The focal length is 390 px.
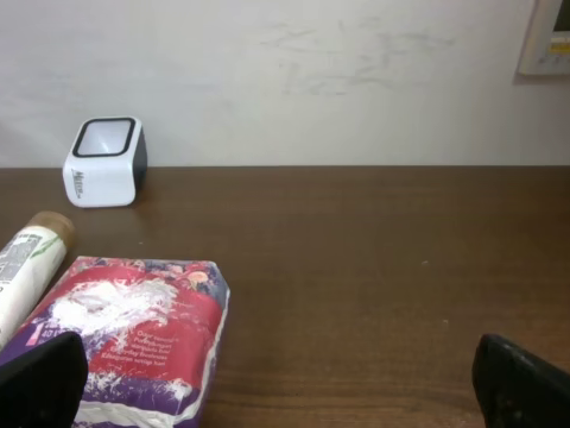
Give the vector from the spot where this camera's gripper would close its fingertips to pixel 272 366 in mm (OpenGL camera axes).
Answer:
(-7, -82, -199)

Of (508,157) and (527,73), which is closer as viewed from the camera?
(527,73)

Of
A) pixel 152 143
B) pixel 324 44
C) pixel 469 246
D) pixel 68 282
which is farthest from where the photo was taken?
pixel 152 143

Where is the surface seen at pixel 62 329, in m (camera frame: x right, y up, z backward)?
(-0.144, -0.075, -0.245)

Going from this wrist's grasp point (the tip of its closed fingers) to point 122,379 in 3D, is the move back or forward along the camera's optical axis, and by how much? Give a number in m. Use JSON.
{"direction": "forward", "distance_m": 0.124}

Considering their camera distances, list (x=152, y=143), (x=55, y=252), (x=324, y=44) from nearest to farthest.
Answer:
(x=55, y=252) → (x=324, y=44) → (x=152, y=143)

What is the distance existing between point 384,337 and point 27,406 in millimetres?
285

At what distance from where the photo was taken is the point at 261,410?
262 millimetres

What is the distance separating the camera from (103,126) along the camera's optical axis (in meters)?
0.54

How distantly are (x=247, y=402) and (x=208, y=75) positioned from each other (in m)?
0.45

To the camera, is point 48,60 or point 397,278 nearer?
point 397,278

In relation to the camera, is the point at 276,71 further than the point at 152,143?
No

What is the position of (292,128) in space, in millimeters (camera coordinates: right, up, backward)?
(12, 133, -602)

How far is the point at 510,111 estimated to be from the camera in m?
0.59

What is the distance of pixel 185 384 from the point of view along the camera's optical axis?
0.22 meters

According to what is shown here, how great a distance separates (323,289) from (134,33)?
1.443 ft

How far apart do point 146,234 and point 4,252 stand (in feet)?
0.47

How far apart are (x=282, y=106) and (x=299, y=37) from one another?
0.10 m

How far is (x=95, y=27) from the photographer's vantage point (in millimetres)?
529

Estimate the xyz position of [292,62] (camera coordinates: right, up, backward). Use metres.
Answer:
(0.011, 0.217, -0.552)

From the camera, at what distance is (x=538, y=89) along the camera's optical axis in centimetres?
57.2

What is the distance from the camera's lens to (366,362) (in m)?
0.30

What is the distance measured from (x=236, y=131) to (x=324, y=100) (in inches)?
5.64

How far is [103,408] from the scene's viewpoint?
0.22m

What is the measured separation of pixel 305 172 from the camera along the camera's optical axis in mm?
606

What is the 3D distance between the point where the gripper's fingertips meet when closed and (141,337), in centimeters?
17.3

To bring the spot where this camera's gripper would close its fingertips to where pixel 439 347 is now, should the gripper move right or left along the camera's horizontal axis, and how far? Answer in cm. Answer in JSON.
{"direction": "right", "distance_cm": 12.6}
